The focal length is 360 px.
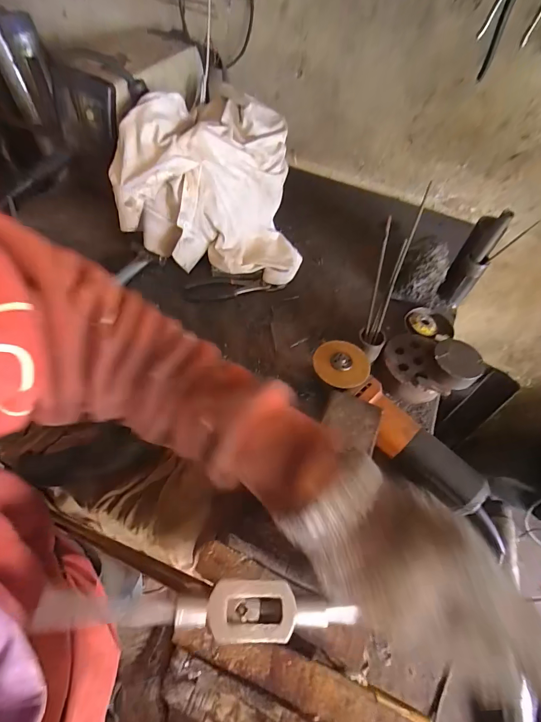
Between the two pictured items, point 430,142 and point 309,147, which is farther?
point 309,147

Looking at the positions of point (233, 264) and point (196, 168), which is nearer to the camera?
point (196, 168)

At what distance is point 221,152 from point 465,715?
4.805 ft

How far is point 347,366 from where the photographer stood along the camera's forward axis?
49.5 centimetres

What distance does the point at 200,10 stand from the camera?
2.018 ft

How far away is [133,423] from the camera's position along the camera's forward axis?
0.258 m

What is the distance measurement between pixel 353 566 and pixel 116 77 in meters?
0.770

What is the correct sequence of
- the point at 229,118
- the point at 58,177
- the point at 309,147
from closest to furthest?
the point at 229,118 < the point at 58,177 < the point at 309,147

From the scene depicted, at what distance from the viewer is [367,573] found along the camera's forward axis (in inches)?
7.27

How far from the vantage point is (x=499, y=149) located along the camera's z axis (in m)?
0.729

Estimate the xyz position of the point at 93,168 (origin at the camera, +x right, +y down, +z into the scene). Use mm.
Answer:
(-330, -359, 669)

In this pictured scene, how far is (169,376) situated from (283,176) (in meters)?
0.549

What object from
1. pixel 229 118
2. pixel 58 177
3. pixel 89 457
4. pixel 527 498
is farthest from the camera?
pixel 527 498

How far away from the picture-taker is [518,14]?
54.2cm

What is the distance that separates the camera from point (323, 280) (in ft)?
2.327

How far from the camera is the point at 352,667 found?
0.223m

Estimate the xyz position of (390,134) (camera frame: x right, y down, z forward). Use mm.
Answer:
(261, -494, 782)

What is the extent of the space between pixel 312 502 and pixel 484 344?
3.566 feet

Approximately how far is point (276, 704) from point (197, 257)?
1.980 feet

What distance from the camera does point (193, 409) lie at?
8.77 inches

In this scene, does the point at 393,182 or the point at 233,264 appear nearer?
the point at 233,264

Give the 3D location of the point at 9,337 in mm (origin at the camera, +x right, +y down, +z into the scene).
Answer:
(-148, -13, 204)

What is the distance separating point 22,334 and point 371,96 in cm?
81.8
